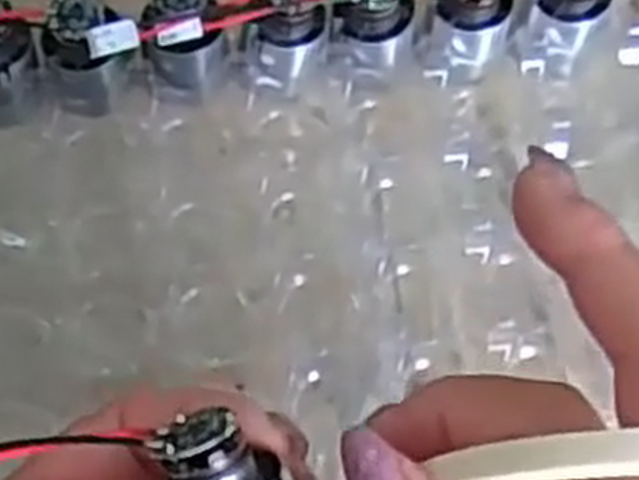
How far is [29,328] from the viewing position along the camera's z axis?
0.380 m

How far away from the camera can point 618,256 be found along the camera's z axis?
0.236 m

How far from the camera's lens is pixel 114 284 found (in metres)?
0.388

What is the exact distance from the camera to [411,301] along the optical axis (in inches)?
15.60

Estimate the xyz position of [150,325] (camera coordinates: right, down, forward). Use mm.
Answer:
(-54, 27, 380)

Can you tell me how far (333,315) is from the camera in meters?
0.388

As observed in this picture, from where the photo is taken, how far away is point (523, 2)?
1.374ft

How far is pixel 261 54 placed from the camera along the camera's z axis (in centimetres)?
41.1

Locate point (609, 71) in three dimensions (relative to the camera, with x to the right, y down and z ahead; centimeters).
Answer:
(10.1, -5.9, 43.9)

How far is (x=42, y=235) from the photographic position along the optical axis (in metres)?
0.392

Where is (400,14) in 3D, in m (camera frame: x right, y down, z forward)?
(0.026, -0.075, 0.409)

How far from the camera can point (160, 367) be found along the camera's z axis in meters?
0.370
